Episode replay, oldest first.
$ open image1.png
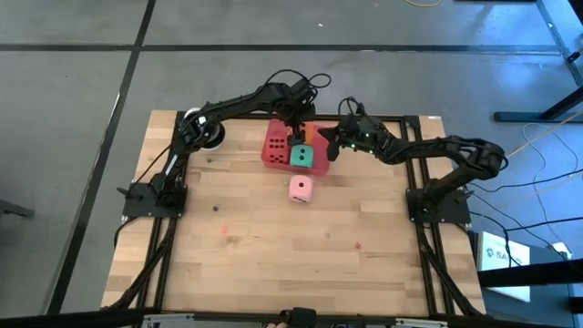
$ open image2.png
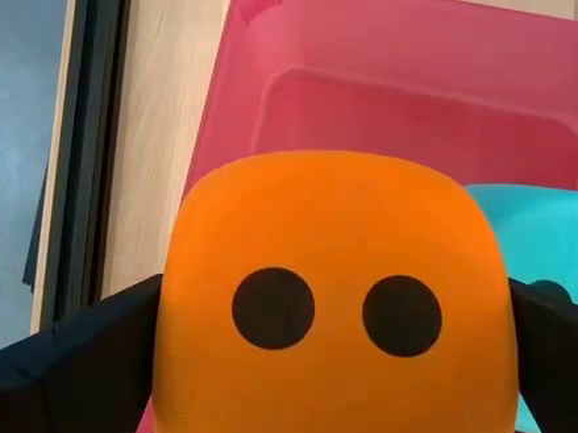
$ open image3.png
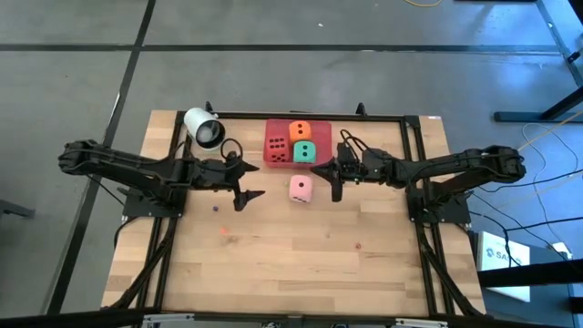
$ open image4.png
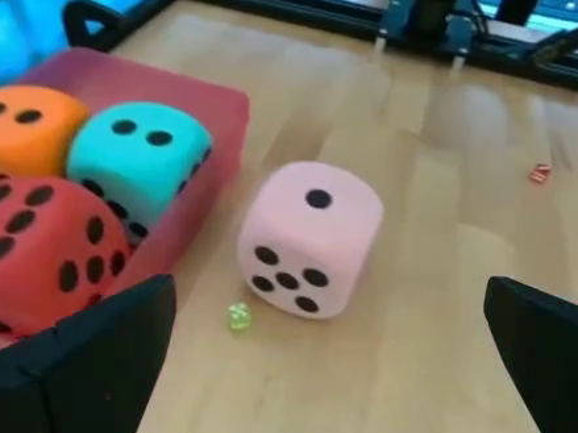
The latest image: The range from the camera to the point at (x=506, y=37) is 56.6 cm.
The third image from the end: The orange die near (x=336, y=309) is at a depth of 8.6 cm.
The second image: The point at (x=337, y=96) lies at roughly 25.0 cm from the camera.
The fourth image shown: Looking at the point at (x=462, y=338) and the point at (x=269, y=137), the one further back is the point at (x=269, y=137).
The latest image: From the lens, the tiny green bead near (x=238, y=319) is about 29.0 cm away.
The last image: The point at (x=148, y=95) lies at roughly 37.2 cm from the camera.
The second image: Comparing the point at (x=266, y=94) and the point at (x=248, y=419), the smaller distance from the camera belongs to the point at (x=248, y=419).
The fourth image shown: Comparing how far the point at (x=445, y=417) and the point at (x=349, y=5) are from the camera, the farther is the point at (x=349, y=5).
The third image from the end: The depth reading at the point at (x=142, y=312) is 8.8 cm.
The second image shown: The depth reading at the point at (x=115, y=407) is 7.9 cm.
